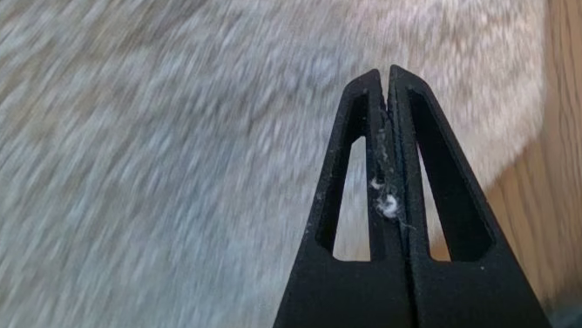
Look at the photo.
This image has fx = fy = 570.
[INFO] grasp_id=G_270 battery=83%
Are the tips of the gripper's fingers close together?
Yes, the tips are almost touching.
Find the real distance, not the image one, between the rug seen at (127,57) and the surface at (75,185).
Approximately 0.038 m.
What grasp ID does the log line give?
The log line gives the grasp ID as G_270.
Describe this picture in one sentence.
A closed black gripper with a bit of pale fluff on it is seen over a blurry, light-coloured fluffy surface, with a brown wood-like surface at the right.
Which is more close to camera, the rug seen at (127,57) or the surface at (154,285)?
The rug seen at (127,57).
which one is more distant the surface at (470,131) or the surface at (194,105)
The surface at (470,131).
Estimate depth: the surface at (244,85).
Approximately 0.163 m.
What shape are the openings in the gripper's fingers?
They are long and roughly triangular, narrowing towards the fingertips.
